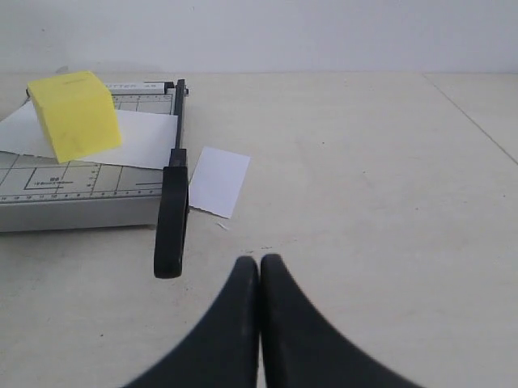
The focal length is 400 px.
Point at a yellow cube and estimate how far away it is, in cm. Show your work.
Position in the image: (73, 103)
Edges: (64, 74), (88, 155)
Apparent span = √((88 - 64)² + (155 - 74)²) = 84 px
True span ≈ 8.3 cm
Distance from the camera = focal length · true span / apparent span = 400 · 8.3 / 84 = 39.5 cm
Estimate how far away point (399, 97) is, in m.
0.630
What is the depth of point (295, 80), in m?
0.672
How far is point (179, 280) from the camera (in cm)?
33.0
